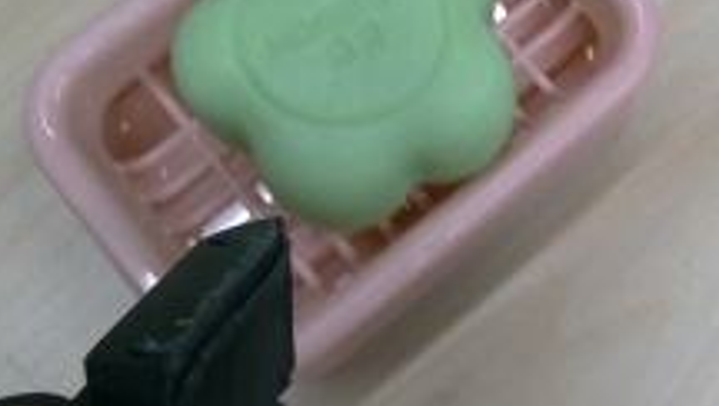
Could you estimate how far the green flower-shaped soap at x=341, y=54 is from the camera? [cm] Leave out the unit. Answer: 13.1
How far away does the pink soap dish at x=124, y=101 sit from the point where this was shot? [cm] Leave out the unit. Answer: 17.0
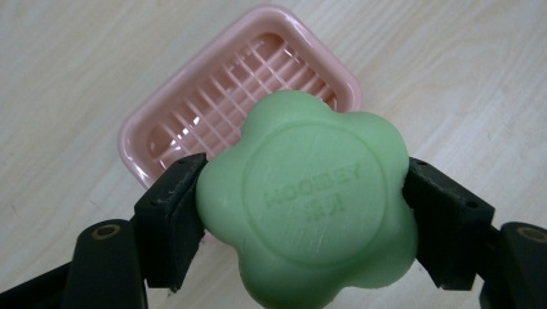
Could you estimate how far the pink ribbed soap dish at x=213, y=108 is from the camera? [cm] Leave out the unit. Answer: 17.5
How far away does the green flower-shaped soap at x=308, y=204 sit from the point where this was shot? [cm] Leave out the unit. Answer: 7.1
